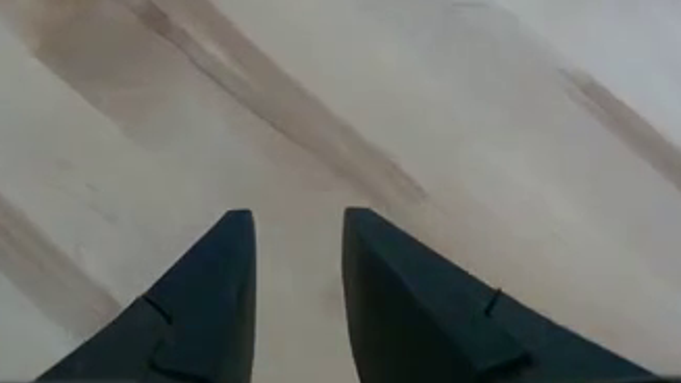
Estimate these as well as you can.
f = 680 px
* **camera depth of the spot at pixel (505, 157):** 0.26 metres.
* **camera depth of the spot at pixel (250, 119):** 0.24 metres.
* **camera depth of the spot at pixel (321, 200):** 0.25 metres.
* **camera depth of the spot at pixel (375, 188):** 0.25 metres.
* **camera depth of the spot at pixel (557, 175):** 0.26 metres.
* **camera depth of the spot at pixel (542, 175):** 0.26 metres.
